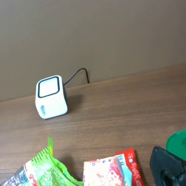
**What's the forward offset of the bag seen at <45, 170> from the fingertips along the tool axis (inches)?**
Roughly 4.8 in.

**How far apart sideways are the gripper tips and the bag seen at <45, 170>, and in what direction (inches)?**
1.6 in left.

